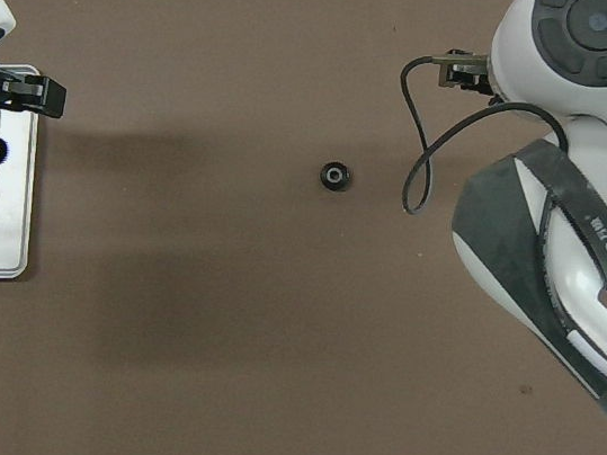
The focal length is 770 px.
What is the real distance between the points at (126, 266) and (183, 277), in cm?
6.4
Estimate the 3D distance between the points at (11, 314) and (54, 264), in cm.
7.0
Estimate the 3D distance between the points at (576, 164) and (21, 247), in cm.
66.5
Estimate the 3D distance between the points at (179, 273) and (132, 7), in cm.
31.4
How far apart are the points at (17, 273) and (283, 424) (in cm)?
33.7
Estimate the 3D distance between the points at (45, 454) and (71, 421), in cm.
4.1
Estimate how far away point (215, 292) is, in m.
0.858
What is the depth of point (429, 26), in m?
0.902
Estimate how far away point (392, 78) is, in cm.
89.6
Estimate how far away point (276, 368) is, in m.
0.851
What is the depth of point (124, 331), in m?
0.853
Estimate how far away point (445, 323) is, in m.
0.857
